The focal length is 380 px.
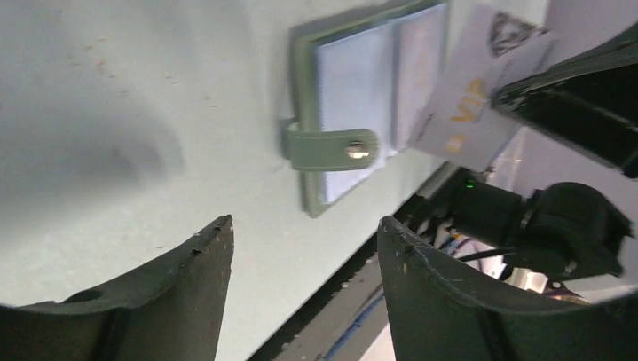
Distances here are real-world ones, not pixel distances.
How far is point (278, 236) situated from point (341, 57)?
10.4 cm

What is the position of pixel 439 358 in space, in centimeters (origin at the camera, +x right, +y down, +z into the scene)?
(2.6, 3.9, 8.4)

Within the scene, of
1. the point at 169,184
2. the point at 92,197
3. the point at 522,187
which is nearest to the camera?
the point at 92,197

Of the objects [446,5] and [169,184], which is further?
[446,5]

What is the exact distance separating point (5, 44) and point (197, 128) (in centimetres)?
6.6

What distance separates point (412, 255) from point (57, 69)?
0.114 metres

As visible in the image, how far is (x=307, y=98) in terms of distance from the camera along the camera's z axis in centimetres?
19.4

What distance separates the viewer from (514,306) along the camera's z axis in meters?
0.065

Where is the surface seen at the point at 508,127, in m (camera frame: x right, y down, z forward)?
(0.110, -0.031, 0.223)

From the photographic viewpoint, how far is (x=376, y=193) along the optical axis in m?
0.294

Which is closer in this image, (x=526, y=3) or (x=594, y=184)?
(x=526, y=3)

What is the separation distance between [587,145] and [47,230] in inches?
10.32

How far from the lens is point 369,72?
232 mm

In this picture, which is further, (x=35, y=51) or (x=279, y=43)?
(x=279, y=43)

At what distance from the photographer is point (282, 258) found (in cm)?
22.7

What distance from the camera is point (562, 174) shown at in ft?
2.147

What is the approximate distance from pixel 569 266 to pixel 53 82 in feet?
1.291

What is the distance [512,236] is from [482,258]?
0.039 m

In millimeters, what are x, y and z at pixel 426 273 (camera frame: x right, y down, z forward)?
(26, 22, 93)

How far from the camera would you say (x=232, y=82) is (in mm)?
158

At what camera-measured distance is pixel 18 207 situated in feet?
0.366

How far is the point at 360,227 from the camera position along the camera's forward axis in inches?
11.54

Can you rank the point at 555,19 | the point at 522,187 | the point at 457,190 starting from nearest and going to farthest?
the point at 457,190 < the point at 555,19 < the point at 522,187
